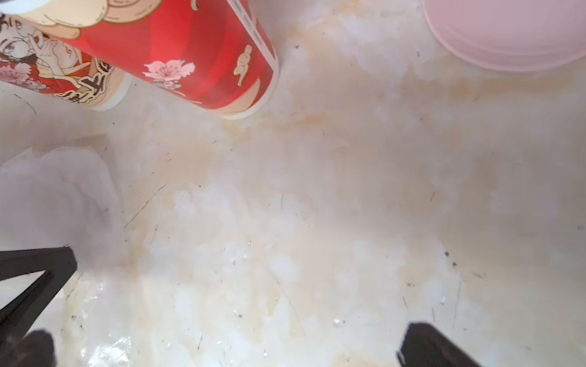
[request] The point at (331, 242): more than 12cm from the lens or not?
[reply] Yes.
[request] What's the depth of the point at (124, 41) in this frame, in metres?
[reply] Somewhere near 0.124m.
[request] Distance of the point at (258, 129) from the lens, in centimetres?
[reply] I'd estimate 23.9cm.
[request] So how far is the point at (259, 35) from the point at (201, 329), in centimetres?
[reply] About 17.3cm apart.
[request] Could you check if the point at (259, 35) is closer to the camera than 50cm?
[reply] Yes.
